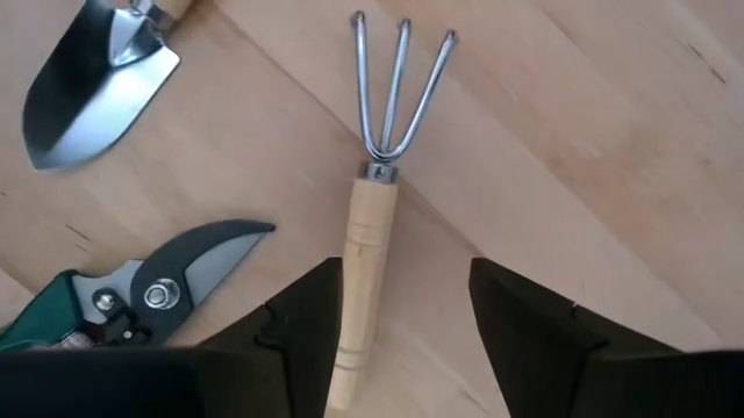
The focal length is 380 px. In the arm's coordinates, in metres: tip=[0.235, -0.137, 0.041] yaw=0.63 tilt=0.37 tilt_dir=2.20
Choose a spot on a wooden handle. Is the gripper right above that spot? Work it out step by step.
Wooden handle: at (373, 195)
Spot straight below the gripper: (399, 259)
Error right in the picture ≈ -0.011 m
Error up in the picture ≈ 0.025 m
Picture right, in the arm's axes = (cos(yaw), sin(yaw)) = (cos(0.63), sin(0.63)) = (0.808, 0.589)
Picture up, in the arm's axes = (-sin(yaw), cos(yaw)) = (-0.589, 0.808)
Move = error right × picture right + error up × picture up = -0.011 × (0.808, 0.589) + 0.025 × (-0.589, 0.808) = (-0.024, 0.014) m
New position = tip + move = (0.235, -0.137) + (-0.024, 0.014) = (0.211, -0.123) m
Distance to move = √((-0.024)² + 0.014²) = 0.028 m
Lined up (within 0.02 m)? 0.028 ≥ 0.02, so no
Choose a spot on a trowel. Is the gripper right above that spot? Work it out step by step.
Trowel: at (112, 63)
Spot straight below the gripper: (399, 259)
Error right in the picture ≈ -0.112 m
Error up in the picture ≈ 0.078 m
Picture right, in the arm's axes = (cos(yaw), sin(yaw)) = (cos(0.63), sin(0.63)) = (0.808, 0.589)
Picture up, in the arm's axes = (-sin(yaw), cos(yaw)) = (-0.589, 0.808)
Move = error right × picture right + error up × picture up = -0.112 × (0.808, 0.589) + 0.078 × (-0.589, 0.808) = (-0.136, -0.003) m
New position = tip + move = (0.235, -0.137) + (-0.136, -0.003) = (0.099, -0.140) m
Distance to move = √((-0.136)² + (-0.003)²) = 0.136 m
Lined up (within 0.02 m)? 0.136 ≥ 0.02, so no
